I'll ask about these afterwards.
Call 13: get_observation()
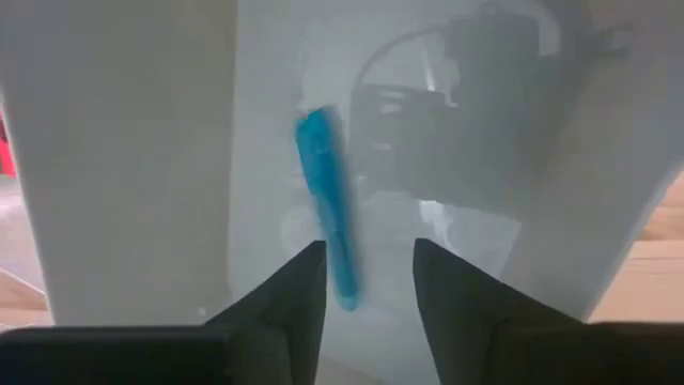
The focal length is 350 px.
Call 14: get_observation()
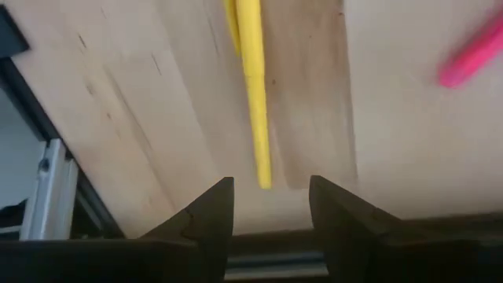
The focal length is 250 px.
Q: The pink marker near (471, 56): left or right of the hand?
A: right
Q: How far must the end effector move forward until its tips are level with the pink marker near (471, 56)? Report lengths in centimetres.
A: 3.2
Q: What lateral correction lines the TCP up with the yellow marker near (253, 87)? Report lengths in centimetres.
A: left: 0.8
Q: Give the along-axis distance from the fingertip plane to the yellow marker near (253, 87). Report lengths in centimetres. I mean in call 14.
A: 3.7
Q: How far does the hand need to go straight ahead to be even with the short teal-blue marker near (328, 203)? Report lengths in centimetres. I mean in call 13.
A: 4.3
